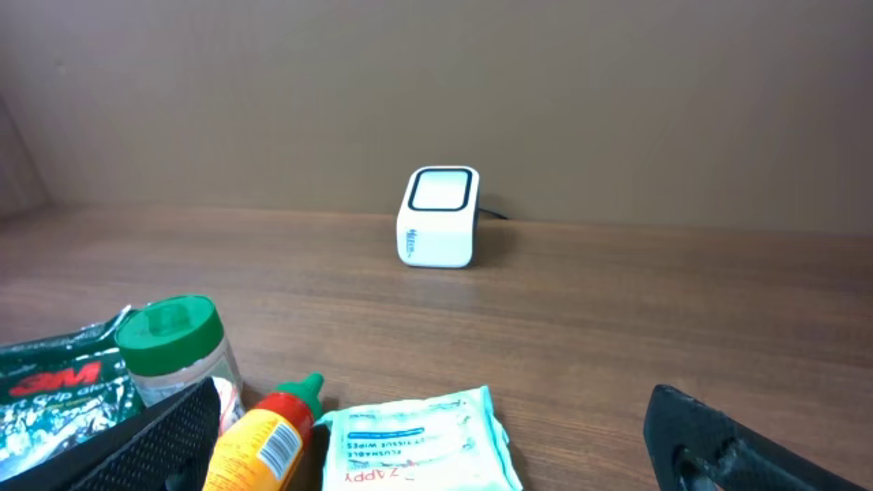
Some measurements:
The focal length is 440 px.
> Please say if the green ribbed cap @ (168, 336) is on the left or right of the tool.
Going by the photo, left.
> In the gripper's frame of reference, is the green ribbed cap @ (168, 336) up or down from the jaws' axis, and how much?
The gripper should go 10.9 centimetres down.
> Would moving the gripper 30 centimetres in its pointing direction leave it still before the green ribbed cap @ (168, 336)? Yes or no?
No
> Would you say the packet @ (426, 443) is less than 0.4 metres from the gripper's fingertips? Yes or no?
Yes
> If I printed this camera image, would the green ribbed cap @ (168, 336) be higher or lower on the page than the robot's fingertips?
In the camera image, the green ribbed cap @ (168, 336) appears higher than the robot's fingertips.
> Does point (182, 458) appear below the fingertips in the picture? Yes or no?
Yes.
